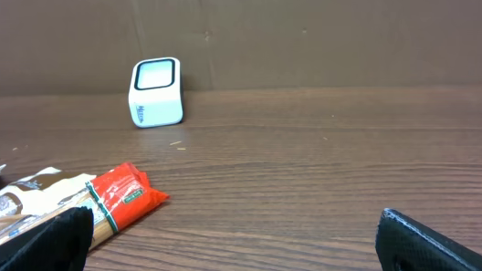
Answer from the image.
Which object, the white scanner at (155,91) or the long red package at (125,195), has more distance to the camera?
The white scanner.
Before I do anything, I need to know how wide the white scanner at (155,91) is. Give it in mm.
90 mm.
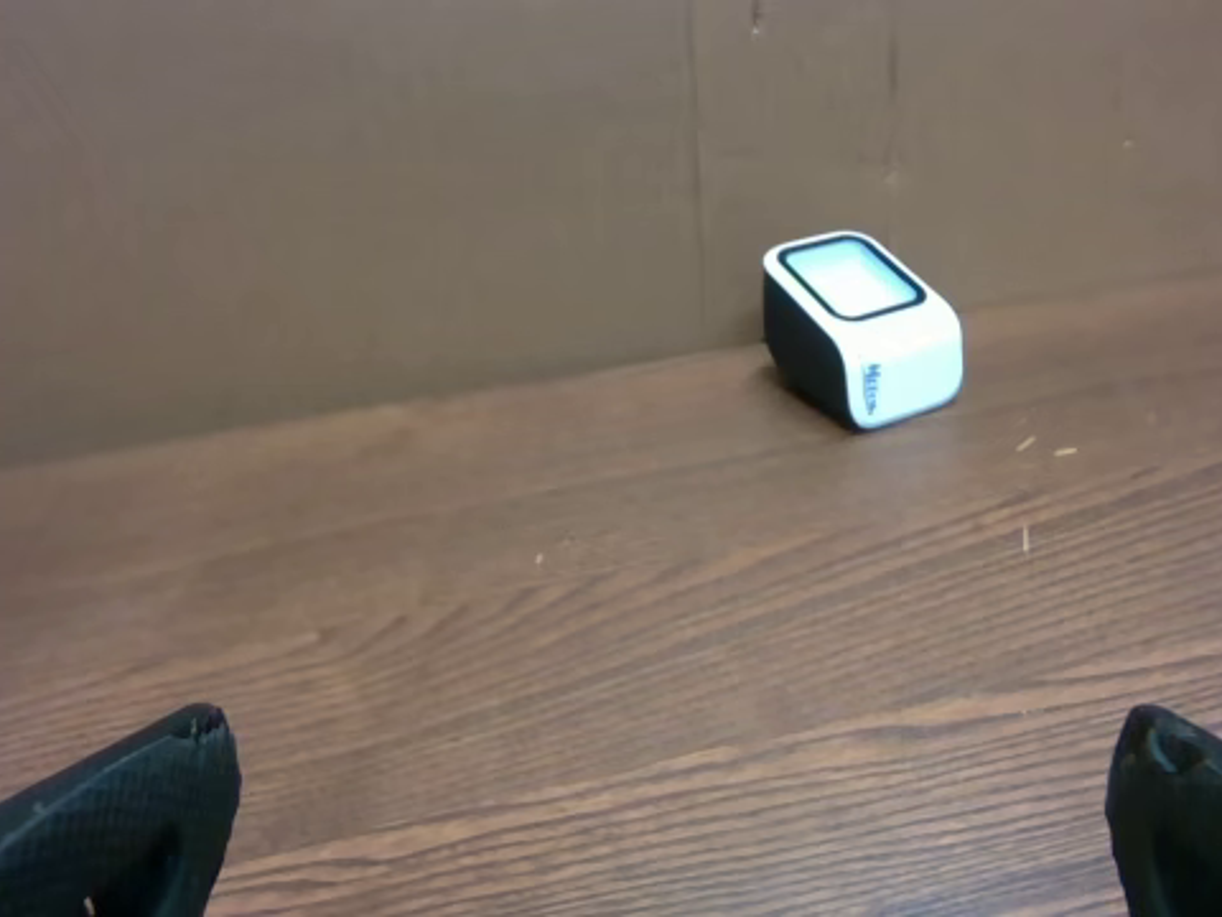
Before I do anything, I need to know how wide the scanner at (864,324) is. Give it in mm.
113 mm.
